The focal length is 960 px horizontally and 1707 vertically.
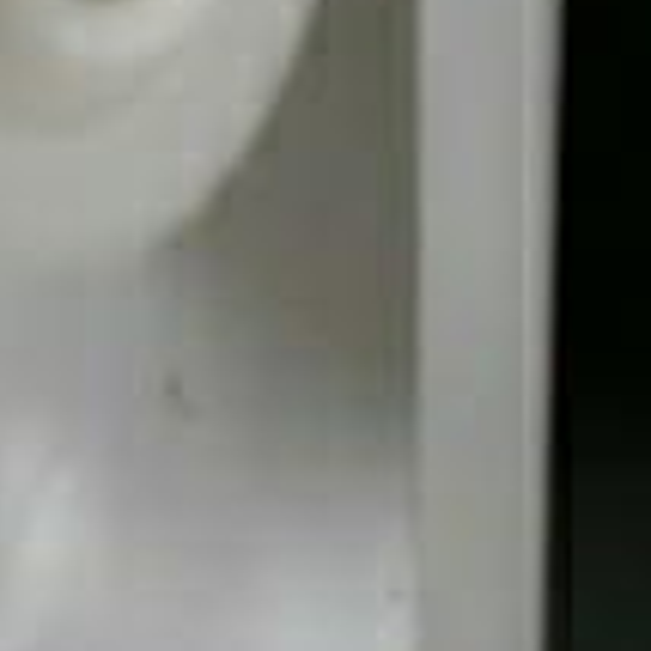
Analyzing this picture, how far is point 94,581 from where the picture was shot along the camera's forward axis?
8.2 centimetres

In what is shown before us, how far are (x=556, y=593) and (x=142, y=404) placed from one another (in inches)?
1.43

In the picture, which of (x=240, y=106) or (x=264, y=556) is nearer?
(x=240, y=106)

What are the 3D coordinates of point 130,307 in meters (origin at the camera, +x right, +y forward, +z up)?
(-0.015, 0.078, 0.001)

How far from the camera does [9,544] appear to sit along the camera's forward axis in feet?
0.270

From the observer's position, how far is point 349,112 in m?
0.074

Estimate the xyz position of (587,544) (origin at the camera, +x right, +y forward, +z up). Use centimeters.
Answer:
(2.3, 8.1, -1.1)

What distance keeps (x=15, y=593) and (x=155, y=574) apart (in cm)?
1.2

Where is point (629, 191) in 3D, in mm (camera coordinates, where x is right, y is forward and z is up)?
(24, 76, 6)

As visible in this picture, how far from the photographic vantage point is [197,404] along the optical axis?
7.9 centimetres

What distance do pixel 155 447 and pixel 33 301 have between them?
0.037 feet

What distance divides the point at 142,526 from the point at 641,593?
0.141 ft

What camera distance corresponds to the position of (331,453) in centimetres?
7.9

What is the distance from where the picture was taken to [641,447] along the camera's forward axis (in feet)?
0.260

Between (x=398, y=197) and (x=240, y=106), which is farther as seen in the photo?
(x=398, y=197)

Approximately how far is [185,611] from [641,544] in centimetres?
3.9

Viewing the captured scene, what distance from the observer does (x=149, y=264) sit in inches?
3.04

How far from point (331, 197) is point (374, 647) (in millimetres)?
22

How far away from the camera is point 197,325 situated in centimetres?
7.8

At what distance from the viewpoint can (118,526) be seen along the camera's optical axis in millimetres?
81
